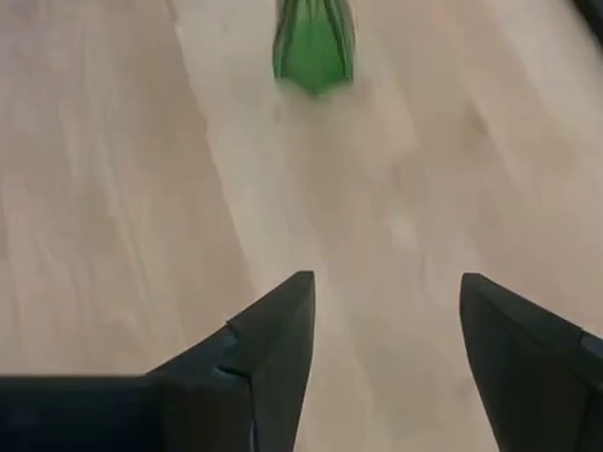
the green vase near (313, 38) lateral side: Left.
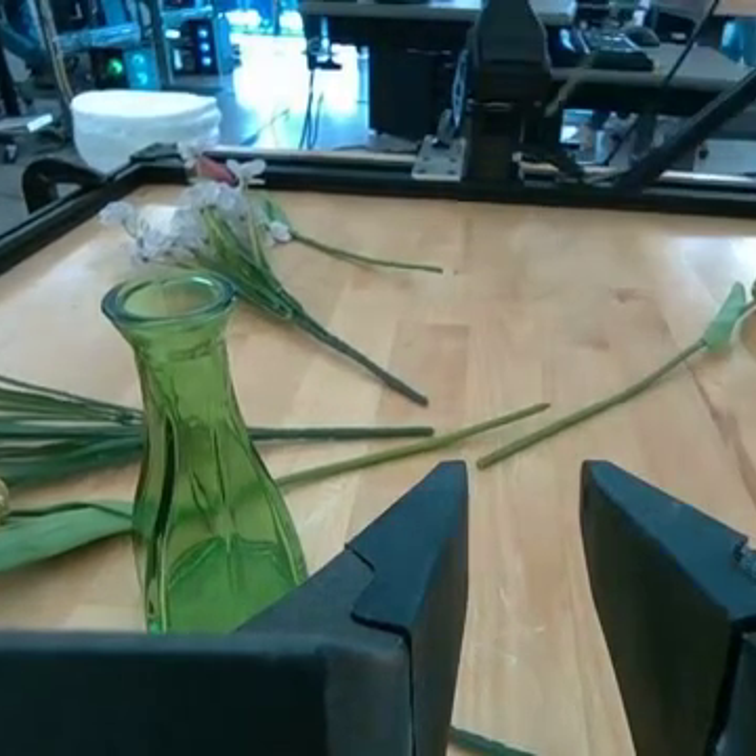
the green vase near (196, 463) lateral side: Left.
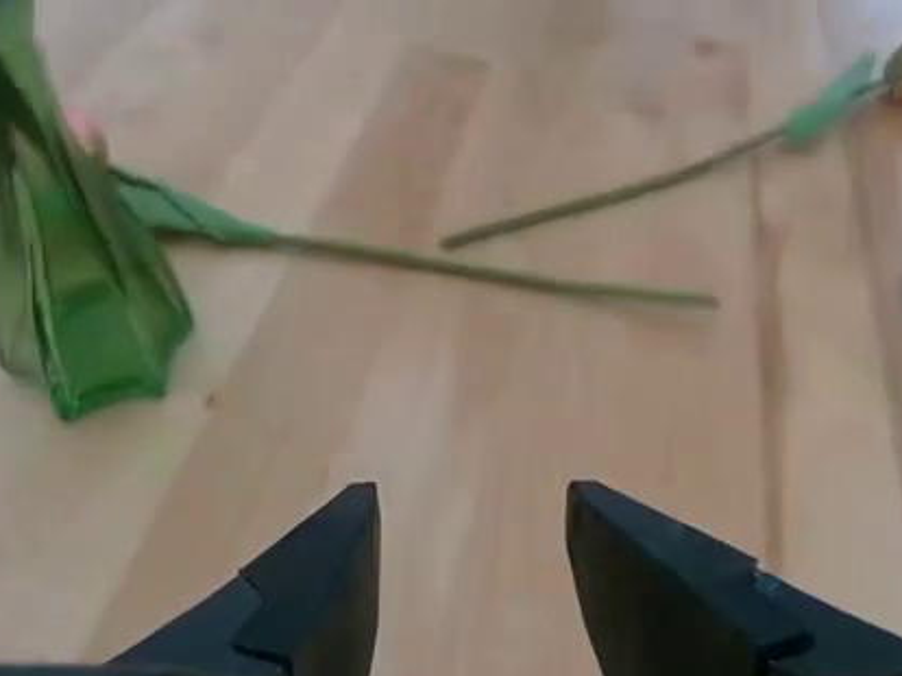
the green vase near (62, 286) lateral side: Left.
